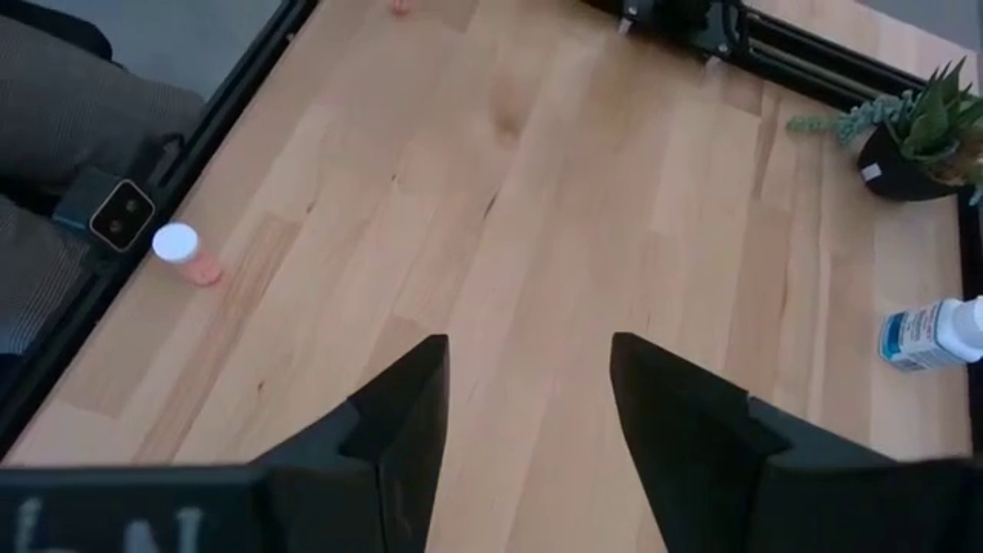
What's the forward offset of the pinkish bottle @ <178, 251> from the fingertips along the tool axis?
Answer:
8.4 inches.
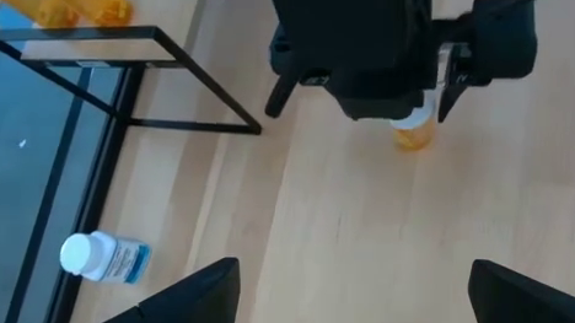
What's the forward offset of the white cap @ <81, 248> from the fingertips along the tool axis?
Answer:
10.5 inches.
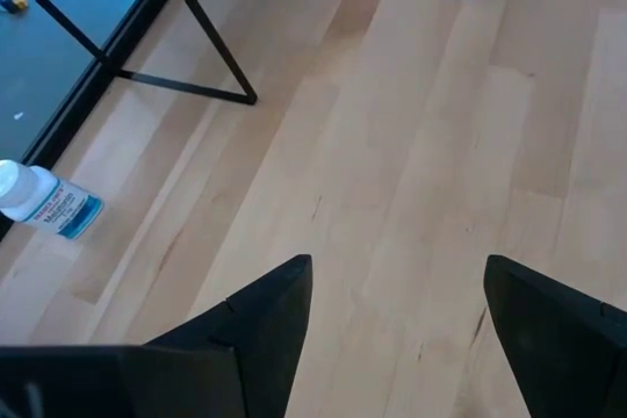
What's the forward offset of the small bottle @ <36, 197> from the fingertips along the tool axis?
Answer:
8.5 inches.
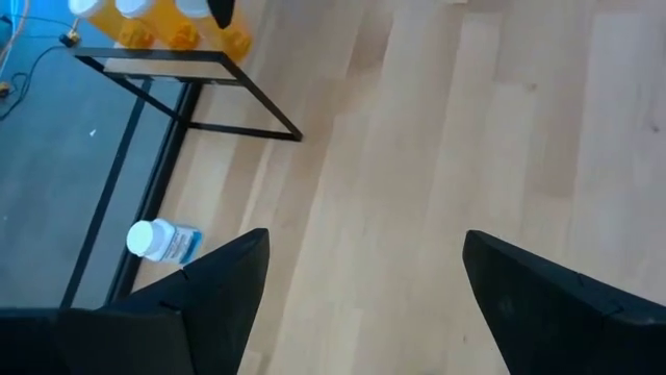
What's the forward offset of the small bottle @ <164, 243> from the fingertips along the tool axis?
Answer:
10.5 inches.
